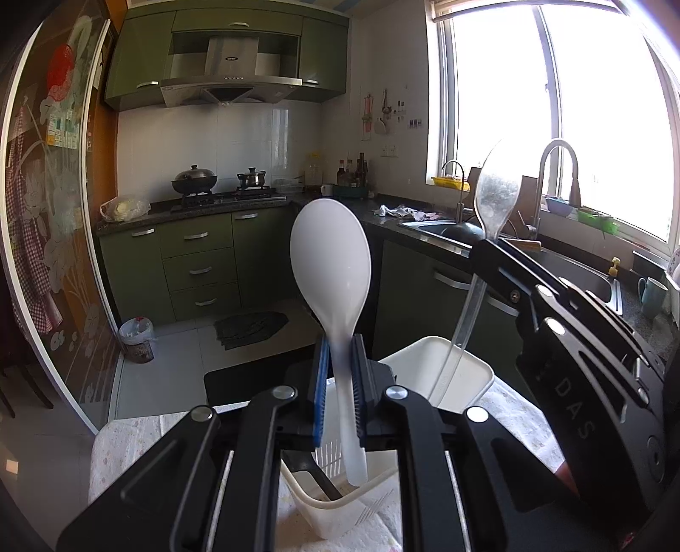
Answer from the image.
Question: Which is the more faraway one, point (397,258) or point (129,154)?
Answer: point (129,154)

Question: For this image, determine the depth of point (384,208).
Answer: approximately 3.8 feet

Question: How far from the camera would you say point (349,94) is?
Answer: approximately 5.5 feet

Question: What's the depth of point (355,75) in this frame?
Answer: approximately 5.2 feet

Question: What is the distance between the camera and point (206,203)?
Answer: approximately 4.9 feet

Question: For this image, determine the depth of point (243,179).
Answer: approximately 5.4 feet

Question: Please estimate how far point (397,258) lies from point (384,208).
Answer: approximately 1.2 feet

